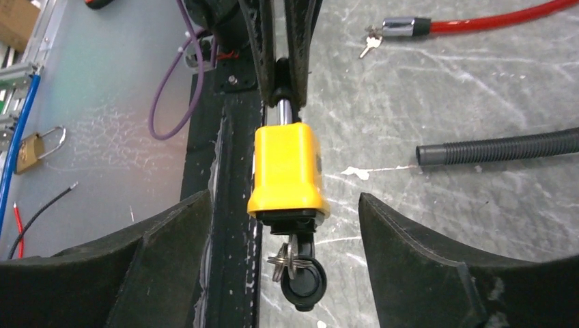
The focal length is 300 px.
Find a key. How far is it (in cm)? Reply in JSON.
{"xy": [373, 41], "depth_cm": 42.1}
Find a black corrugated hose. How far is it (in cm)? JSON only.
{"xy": [554, 143], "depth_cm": 29.8}
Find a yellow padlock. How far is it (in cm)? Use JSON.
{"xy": [31, 154], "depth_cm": 51.9}
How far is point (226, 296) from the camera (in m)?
0.356
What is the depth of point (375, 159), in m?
0.364
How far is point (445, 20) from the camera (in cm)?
40.2
